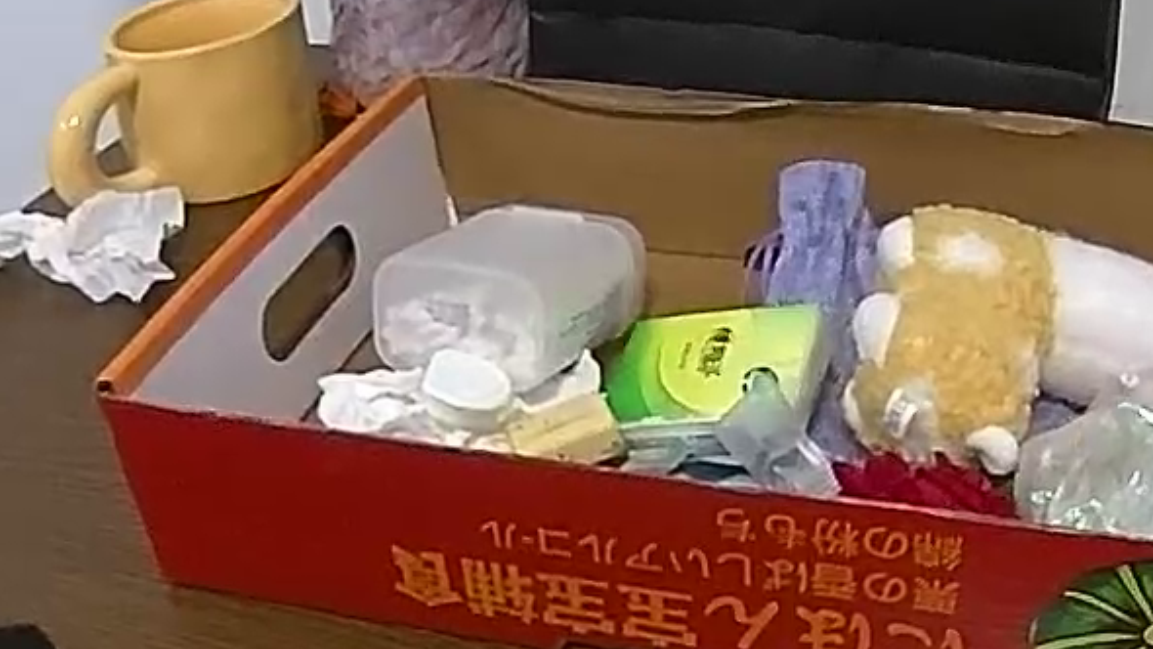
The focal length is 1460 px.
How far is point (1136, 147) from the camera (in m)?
0.501
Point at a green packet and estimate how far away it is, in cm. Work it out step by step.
Position in the image: (681, 368)
Edge pixels: (605, 378), (821, 359)
Span in the image = sqrt((821 - 605)^2 + (378 - 359)^2) = 217 px
Physical span ≈ 7.0 cm
Distance = focal length * physical span / span in the image = 1460 * 7.0 / 217 = 47.1 cm
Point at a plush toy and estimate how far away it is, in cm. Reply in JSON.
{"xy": [985, 315], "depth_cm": 42.9}
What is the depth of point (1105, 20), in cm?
55.1
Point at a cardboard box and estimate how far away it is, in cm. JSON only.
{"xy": [962, 614], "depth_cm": 34.9}
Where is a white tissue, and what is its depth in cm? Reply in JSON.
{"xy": [106, 253], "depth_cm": 57.1}
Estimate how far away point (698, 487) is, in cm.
34.3
